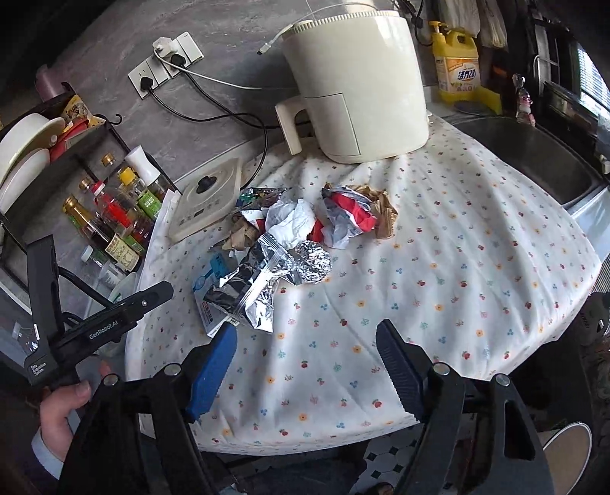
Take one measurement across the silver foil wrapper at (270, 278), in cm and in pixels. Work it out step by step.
Physical span ≈ 10.8 cm
Edges: (235, 316), (307, 240)
Apparent span = √((307 - 235)² + (316 - 240)²) = 105 px
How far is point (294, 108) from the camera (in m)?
0.358
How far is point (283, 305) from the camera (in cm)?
25.4
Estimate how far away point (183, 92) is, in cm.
38.4
